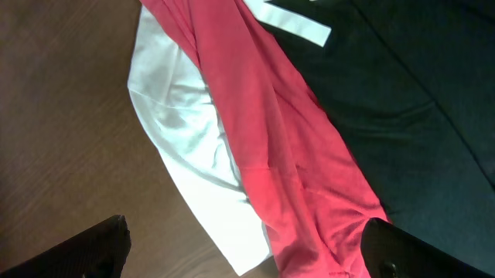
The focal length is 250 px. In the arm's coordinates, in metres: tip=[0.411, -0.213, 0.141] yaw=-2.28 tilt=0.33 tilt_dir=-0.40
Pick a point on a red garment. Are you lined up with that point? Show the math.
Red garment: at (313, 199)
Where the gripper would land: (261, 160)
Gap right in the picture ≈ 0.048 m
Gap up in the picture ≈ -0.036 m
Picture right, in the arm's axes = (cos(yaw), sin(yaw)) = (cos(-2.28), sin(-2.28)) = (-0.651, -0.759)
Picture up, in the arm's axes = (-sin(yaw), cos(yaw)) = (0.759, -0.651)
Move = gap right * picture right + gap up * picture up = 0.048 * (-0.651, -0.759) + (-0.036) * (0.759, -0.651) = (-0.059, -0.013) m
New position = tip + move = (0.411, -0.213) + (-0.059, -0.013) = (0.352, -0.226) m
Length of the move = sqrt((-0.059)^2 + (-0.013)^2) = 0.060 m
Lined up (within 0.02 m)? 0.060 >= 0.02, so no
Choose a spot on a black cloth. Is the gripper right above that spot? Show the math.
Black cloth: at (399, 72)
Where the gripper would land: (261, 160)
Gap right in the picture ≈ 0.109 m
Gap up in the picture ≈ 0.074 m
Picture right, in the arm's axes = (cos(yaw), sin(yaw)) = (cos(-2.28), sin(-2.28)) = (-0.651, -0.759)
Picture up, in the arm's axes = (-sin(yaw), cos(yaw)) = (0.759, -0.651)
Move = gap right * picture right + gap up * picture up = 0.109 * (-0.651, -0.759) + 0.074 * (0.759, -0.651) = (-0.015, -0.131) m
New position = tip + move = (0.411, -0.213) + (-0.015, -0.131) = (0.396, -0.344) m
Length of the move = sqrt((-0.015)^2 + (-0.131)^2) = 0.132 m
Lined up (within 0.02 m)? 0.132 >= 0.02, so no
